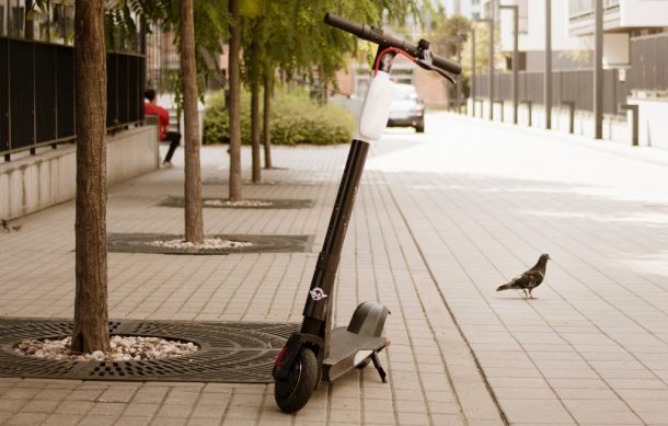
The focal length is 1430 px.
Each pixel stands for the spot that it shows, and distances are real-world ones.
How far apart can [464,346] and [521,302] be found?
2.01 meters

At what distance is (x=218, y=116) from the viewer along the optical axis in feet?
129

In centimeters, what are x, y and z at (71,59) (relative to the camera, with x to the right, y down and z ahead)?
(-378, -221, 2061)

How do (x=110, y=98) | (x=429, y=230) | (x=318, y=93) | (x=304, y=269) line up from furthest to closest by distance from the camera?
(x=318, y=93) > (x=110, y=98) > (x=429, y=230) > (x=304, y=269)

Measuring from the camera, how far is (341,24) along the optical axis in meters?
6.55

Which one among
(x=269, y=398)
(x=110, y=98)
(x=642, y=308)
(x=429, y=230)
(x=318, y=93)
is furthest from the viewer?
(x=318, y=93)

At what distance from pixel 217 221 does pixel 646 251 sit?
5348 millimetres

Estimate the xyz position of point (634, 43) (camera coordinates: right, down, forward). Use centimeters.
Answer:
(879, -496, 4184)

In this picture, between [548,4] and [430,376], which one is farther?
[548,4]

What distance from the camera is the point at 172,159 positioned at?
3294cm

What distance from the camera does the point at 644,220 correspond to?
55.1 feet

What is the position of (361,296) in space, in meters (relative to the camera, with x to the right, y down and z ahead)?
(0.20, 0.61, 10.49)

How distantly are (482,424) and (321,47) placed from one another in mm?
13403

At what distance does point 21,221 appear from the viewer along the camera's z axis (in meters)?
16.4

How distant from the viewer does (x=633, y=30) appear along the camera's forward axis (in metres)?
63.6

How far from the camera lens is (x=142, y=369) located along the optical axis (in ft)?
24.7

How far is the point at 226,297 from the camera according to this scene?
10336 mm

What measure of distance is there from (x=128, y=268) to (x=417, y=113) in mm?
40571

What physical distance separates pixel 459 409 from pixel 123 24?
11.1 m

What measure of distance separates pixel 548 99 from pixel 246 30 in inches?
1420

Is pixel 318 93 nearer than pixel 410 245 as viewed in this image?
No

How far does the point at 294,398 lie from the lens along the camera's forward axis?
6.45 meters

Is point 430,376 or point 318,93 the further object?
point 318,93
